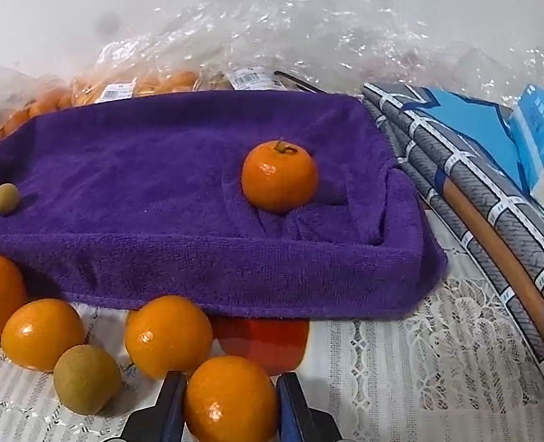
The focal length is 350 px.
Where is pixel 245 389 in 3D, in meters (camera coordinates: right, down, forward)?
(-0.007, 0.048, 0.091)

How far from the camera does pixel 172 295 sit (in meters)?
0.142

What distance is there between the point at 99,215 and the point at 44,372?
0.362ft

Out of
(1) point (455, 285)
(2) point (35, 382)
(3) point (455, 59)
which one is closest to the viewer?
(2) point (35, 382)

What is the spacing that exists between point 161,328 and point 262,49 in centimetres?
34.2

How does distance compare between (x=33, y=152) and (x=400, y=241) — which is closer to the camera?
(x=400, y=241)

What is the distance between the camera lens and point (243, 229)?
0.605 ft

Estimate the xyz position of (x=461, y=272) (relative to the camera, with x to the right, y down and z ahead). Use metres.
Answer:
(0.108, 0.023, 0.176)

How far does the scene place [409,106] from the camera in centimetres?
23.3

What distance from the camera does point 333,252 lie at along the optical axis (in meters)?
0.131

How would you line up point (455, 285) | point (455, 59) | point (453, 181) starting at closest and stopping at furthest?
point (455, 285)
point (453, 181)
point (455, 59)

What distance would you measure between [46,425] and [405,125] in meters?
0.269

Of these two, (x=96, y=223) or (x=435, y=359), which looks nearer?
(x=435, y=359)

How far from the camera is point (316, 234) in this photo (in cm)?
18.0

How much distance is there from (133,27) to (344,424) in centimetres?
48.6

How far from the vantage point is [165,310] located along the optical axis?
0.394ft

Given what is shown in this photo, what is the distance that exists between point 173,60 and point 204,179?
9.19 inches

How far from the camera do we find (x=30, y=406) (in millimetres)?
106

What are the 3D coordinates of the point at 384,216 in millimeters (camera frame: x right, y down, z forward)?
(57, -4, 169)

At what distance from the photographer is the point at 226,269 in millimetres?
135

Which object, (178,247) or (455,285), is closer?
(178,247)

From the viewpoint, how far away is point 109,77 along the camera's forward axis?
385 mm

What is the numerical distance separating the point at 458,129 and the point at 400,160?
0.188 feet
